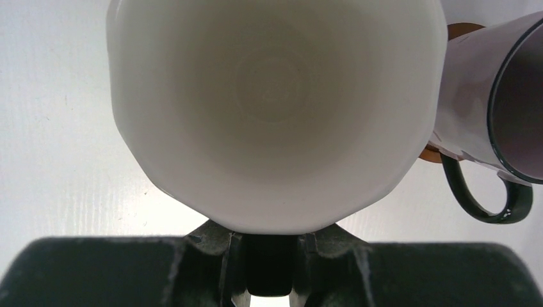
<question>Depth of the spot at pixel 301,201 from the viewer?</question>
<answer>Looks like 7.8 cm.</answer>
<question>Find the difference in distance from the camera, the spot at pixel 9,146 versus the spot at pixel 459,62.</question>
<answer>About 4.7 cm.</answer>
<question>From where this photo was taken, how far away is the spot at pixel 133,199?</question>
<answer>Approximately 22.6 cm.</answer>
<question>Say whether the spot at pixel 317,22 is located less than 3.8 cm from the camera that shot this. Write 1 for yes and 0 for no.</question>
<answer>0</answer>
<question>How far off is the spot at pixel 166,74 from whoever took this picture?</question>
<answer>That's 7.5 cm.</answer>
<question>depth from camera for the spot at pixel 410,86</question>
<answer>It's about 7.6 cm away.</answer>
